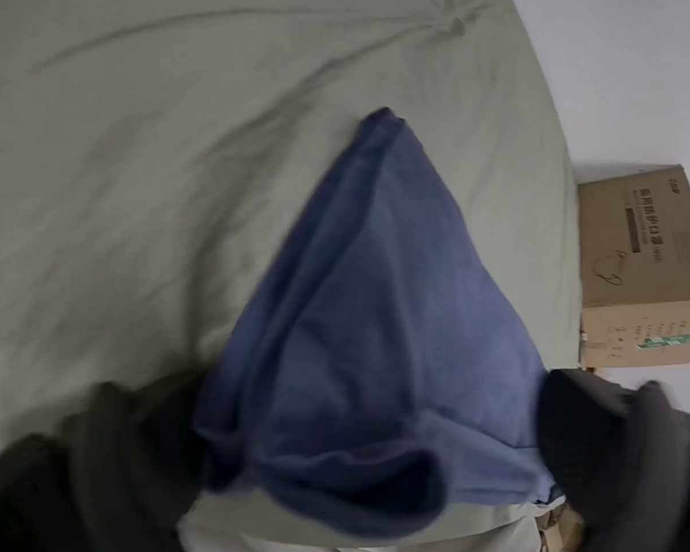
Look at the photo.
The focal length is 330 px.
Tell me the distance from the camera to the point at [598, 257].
87.3 cm.
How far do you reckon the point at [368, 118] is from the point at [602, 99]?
117.1 cm.
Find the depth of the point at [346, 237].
13.2 cm.
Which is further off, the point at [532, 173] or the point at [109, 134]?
The point at [532, 173].
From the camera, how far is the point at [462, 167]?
22.4 cm.
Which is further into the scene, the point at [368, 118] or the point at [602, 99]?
The point at [602, 99].
